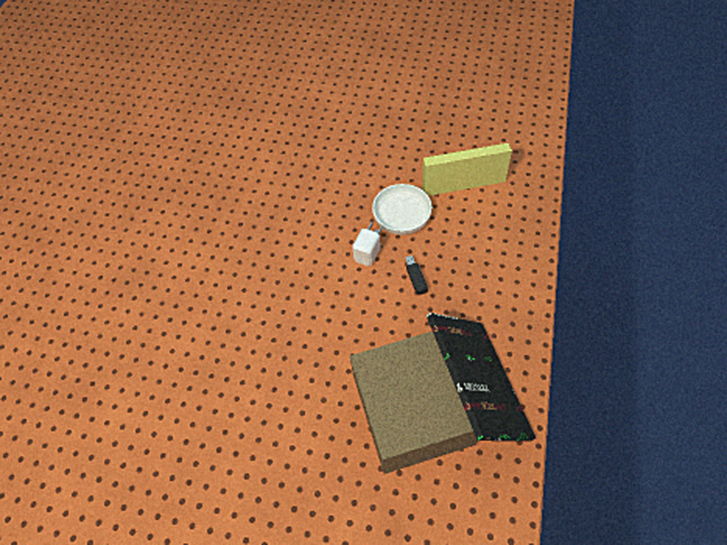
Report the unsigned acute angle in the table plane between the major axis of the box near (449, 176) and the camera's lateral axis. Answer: 10 deg.
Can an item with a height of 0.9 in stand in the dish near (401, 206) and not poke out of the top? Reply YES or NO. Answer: NO.
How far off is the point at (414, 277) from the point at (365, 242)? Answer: 2.7 in.
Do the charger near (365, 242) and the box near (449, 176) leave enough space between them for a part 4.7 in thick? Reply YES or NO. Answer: NO.
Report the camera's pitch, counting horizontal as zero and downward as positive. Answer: 58 deg.
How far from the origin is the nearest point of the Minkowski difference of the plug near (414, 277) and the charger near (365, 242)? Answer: 1.3 in.
